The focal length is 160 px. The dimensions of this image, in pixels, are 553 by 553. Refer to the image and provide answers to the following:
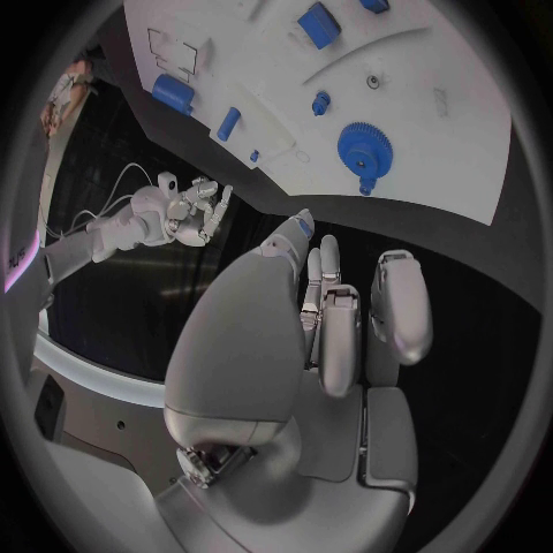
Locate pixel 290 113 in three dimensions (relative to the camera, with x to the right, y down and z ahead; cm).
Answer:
(1.4, -15.9, 14.9)

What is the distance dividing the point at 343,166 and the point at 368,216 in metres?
0.128

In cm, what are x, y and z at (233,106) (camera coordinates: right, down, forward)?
(-6.0, -18.0, 15.4)

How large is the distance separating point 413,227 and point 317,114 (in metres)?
0.225

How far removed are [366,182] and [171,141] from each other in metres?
0.556

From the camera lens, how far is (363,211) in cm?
27.8

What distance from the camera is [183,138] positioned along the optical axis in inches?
13.02

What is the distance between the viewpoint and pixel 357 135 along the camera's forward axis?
0.120m

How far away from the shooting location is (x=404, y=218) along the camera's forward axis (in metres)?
0.209

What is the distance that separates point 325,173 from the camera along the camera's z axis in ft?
0.774

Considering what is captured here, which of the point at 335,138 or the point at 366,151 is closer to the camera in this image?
the point at 366,151

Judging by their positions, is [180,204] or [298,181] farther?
[298,181]

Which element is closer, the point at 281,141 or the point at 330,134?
the point at 330,134

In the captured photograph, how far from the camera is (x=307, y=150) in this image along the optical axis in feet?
0.669

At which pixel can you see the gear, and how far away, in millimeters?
(365, 149), 124 millimeters

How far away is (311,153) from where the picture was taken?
0.675ft

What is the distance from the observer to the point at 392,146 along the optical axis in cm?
11.4

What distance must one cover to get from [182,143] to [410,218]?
23.28 inches
